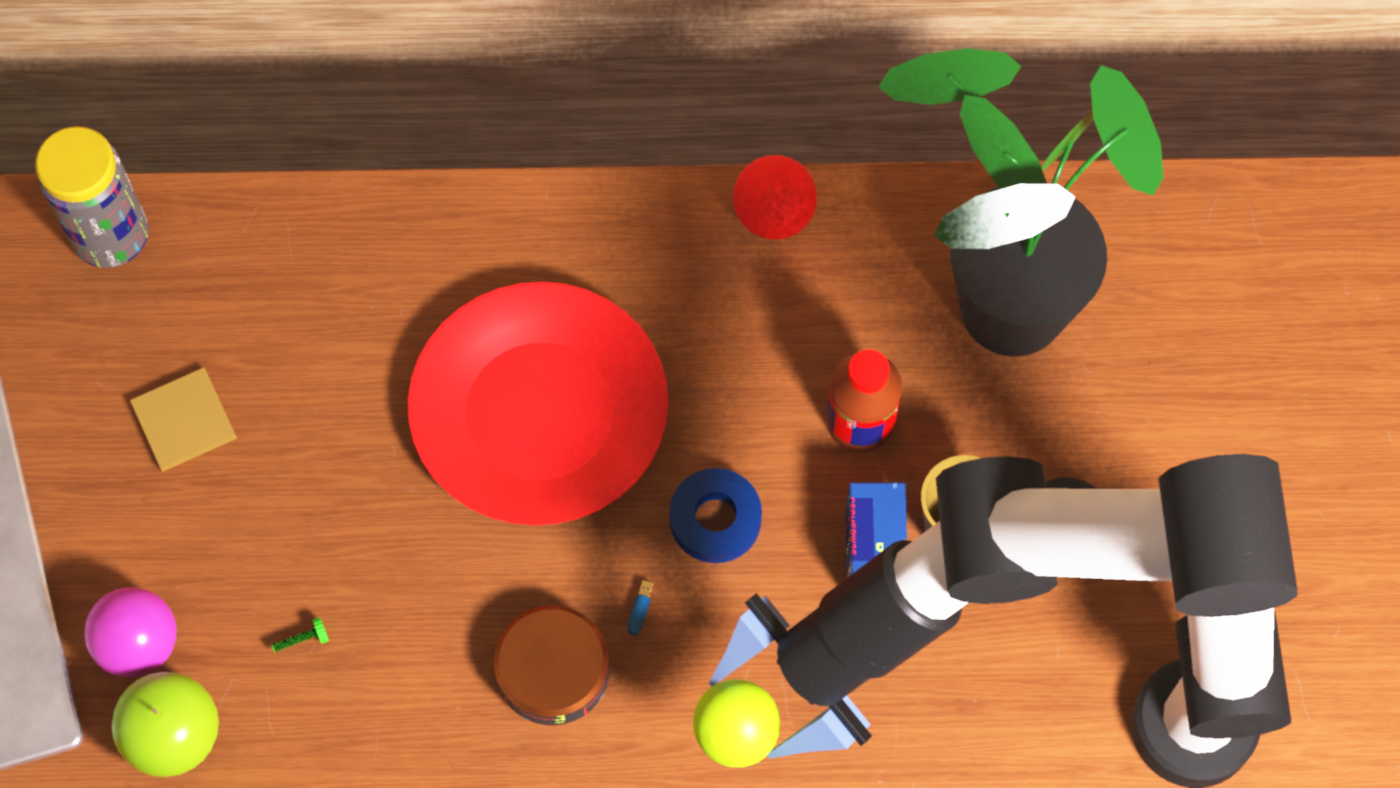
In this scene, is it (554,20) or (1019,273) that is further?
(554,20)

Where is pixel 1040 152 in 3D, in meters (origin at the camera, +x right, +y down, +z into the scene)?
(0.332, -0.236, 2.586)

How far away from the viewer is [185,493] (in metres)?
2.043

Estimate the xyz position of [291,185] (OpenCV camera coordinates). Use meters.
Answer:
(-0.329, -0.168, 2.136)

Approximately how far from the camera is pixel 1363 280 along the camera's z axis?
2.110m

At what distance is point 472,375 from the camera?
207.3cm

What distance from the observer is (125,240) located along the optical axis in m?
2.076

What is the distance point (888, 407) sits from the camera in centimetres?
198.5

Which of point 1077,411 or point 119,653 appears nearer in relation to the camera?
point 119,653

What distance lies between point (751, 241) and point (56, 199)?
1.775ft

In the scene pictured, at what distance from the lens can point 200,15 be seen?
230.5cm

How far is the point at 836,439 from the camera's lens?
6.739ft

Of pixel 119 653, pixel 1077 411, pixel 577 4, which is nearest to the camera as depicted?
pixel 119 653

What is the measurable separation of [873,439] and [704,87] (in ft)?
1.763

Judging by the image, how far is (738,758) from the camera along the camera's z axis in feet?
6.026

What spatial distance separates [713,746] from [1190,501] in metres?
0.463

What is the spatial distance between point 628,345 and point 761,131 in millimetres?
523
